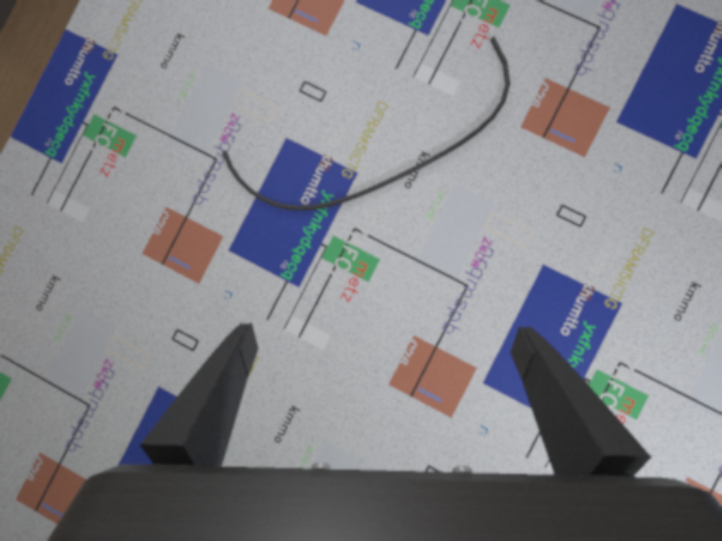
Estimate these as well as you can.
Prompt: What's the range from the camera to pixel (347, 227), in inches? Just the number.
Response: 13.5

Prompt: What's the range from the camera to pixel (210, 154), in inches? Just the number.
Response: 13.9

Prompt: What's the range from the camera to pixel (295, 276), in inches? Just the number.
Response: 13.6

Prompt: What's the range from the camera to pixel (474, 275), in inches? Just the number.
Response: 13.2

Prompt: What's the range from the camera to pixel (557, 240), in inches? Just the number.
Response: 13.1

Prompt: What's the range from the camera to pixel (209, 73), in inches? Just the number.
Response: 14.0

